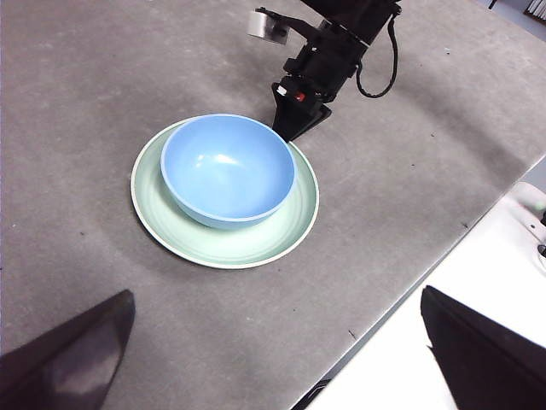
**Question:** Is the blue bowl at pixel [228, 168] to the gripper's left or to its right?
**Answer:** Easy: left.

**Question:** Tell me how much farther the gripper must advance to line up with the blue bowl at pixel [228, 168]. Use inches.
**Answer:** Something like 13.2 inches.

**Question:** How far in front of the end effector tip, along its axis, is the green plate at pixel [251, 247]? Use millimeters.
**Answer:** 257 millimeters along the approach axis.

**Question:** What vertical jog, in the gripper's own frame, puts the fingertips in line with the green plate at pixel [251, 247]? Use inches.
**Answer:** Move 4.4 inches down.

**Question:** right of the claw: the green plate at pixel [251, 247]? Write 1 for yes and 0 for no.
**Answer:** 0

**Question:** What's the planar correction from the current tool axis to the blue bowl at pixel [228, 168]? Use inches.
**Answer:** It's 2.4 inches left and 1.9 inches down in the gripper's frame.

